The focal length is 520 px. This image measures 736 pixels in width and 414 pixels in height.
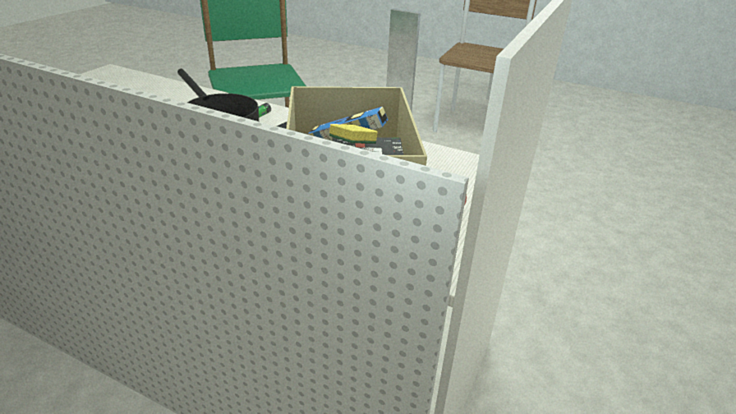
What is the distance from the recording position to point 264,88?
250.2 centimetres

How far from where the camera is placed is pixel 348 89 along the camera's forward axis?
1.406 metres

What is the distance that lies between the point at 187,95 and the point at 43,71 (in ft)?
2.439

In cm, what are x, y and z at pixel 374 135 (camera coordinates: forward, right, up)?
(118.5, 1.4, 16.4)

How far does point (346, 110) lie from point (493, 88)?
2.436 ft

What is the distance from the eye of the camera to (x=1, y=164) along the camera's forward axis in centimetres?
128.3

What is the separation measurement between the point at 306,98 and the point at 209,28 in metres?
1.443

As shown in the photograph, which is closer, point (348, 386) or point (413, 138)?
point (348, 386)

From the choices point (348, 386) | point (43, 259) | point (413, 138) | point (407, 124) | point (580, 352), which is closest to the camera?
point (348, 386)

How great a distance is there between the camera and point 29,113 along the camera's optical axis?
111.5 centimetres

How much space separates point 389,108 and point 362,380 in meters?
0.747

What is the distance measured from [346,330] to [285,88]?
1763 millimetres

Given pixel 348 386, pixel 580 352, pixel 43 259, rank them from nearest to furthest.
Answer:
pixel 348 386, pixel 43 259, pixel 580 352

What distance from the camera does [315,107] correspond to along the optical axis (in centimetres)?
142.6

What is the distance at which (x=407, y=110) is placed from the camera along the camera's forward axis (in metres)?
1.296

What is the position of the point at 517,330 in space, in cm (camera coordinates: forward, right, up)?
(186.9, 53.8, -44.6)

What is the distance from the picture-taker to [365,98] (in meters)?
1.423

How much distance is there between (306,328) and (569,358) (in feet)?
3.689

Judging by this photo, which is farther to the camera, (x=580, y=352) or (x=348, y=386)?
(x=580, y=352)

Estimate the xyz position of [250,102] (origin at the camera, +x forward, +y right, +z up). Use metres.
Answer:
(1.465, -0.331, 0.296)

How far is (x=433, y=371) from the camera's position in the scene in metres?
0.933

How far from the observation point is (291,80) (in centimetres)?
259.9
